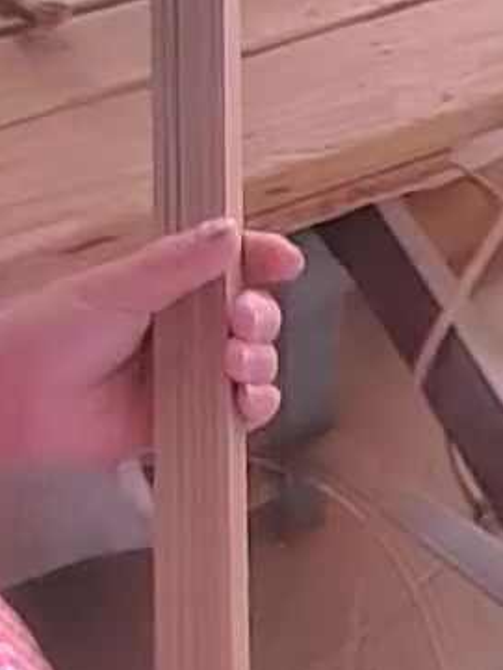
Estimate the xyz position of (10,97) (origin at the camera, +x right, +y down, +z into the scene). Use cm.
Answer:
(-16.2, -15.9, 79.7)

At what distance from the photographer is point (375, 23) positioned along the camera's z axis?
2.732ft

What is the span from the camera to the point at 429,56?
2.697 ft

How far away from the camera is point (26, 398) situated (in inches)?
17.37

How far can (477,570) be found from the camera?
947 millimetres

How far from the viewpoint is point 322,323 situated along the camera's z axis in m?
1.086

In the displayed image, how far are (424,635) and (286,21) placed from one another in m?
0.862

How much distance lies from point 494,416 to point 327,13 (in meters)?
0.310

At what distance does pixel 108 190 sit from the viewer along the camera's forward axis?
746 mm

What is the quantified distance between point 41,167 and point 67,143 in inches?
1.04

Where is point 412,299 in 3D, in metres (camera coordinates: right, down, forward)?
(0.116, -0.025, 0.818)

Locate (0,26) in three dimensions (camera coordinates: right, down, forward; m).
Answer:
(-0.171, -0.211, 0.814)

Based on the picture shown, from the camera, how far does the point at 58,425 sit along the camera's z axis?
1.461 feet

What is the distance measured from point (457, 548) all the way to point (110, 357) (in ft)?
1.958

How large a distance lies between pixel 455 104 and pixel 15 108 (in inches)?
11.71

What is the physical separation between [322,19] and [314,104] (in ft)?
0.241

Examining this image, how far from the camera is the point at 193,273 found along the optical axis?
42.9 centimetres

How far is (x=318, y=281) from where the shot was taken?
1.046 metres
